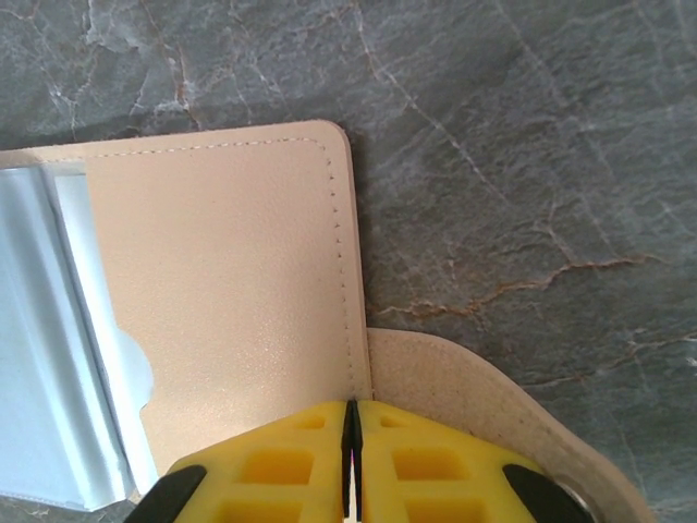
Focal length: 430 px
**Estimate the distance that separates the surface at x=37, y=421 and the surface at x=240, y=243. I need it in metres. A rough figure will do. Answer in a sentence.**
The distance of the surface at x=37, y=421 from the surface at x=240, y=243 is about 0.09 m.

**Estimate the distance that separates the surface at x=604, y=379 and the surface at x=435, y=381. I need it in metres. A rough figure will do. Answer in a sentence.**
The distance of the surface at x=604, y=379 from the surface at x=435, y=381 is about 0.03 m.

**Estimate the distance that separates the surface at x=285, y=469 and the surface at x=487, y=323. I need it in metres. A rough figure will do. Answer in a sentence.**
The distance of the surface at x=285, y=469 from the surface at x=487, y=323 is about 0.04 m.

